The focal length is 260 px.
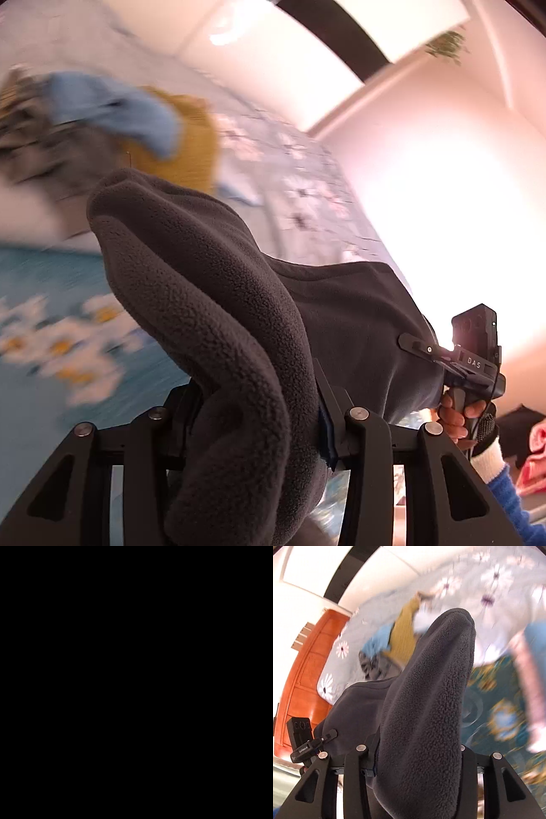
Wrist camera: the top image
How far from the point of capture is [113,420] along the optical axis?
20.3 centimetres

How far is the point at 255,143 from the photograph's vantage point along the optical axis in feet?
2.36

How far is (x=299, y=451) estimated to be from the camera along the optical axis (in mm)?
74

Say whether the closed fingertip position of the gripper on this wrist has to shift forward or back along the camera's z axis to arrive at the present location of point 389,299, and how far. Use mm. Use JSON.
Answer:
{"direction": "forward", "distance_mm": 130}

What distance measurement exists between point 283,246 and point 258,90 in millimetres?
1210

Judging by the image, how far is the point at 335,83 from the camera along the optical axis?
1221mm

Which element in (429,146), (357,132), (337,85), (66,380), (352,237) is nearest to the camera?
(66,380)

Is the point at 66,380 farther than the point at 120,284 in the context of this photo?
Yes

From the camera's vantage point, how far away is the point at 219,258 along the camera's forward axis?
0.09 meters

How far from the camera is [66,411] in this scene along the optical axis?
0.17 meters

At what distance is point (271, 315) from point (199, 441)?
0.05 m

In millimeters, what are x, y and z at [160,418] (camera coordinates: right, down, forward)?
(-37, 49, 70)

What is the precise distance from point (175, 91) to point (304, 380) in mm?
820

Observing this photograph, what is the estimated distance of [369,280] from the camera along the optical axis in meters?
0.27

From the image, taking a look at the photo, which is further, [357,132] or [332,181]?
[357,132]

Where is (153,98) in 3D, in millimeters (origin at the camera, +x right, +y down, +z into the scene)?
(-149, -233, 252)

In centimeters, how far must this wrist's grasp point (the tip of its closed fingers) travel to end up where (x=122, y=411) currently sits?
20.5

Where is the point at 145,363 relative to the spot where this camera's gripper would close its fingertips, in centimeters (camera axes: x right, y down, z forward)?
(-13.8, 6.1, 13.4)

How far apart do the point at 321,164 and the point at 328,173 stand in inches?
2.59

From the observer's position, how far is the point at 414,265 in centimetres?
180.9

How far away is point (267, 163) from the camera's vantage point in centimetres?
69.6

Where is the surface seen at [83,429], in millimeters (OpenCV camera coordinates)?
(-61, 50, 55)

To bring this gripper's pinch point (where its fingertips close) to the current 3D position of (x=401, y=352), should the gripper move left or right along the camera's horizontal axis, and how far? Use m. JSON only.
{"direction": "right", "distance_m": 0.137}

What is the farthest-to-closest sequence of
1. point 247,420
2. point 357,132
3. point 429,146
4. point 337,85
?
point 357,132
point 429,146
point 337,85
point 247,420

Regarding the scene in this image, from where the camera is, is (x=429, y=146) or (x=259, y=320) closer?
(x=259, y=320)

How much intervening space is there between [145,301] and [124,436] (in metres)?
0.05

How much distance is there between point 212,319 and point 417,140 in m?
2.45
